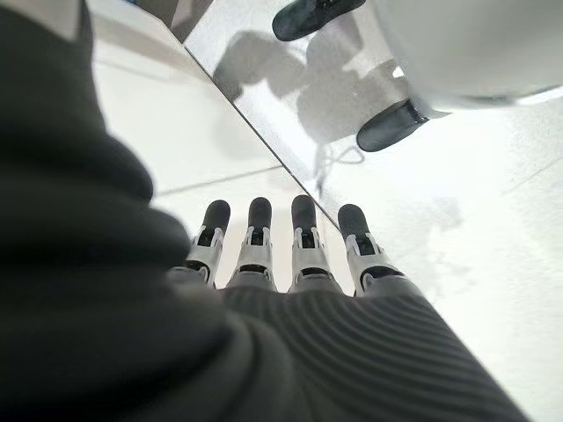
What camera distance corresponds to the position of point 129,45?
356 millimetres

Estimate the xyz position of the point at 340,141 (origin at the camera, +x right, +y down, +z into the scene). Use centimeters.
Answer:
(15.6, -13.7, 50.0)

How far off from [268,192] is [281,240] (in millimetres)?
87

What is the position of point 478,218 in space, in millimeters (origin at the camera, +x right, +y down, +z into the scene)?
(367, 10, 437)

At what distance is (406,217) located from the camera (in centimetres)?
48.8

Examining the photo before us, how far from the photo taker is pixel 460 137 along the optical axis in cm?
42.4

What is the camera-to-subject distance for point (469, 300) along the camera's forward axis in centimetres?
47.5

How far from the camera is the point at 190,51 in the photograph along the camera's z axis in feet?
1.87

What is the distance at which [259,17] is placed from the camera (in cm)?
50.0

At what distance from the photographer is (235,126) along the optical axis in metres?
0.44

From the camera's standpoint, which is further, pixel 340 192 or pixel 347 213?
pixel 340 192

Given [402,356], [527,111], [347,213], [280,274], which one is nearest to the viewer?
[402,356]

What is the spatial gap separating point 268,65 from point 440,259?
49.2 cm

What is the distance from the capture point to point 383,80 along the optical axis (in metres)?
0.44

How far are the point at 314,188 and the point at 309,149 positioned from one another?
8.1 centimetres

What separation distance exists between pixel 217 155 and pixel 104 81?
0.448 feet

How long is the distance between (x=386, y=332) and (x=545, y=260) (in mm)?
561

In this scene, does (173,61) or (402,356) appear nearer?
(402,356)

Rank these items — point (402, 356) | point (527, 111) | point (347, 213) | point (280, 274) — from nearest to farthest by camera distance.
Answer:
point (402, 356), point (347, 213), point (280, 274), point (527, 111)

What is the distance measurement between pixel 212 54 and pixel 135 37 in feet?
0.66

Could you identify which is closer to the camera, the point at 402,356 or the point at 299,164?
the point at 402,356

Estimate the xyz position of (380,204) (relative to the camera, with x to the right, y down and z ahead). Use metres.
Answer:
(0.231, -0.015, 0.500)

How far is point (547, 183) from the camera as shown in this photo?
383mm
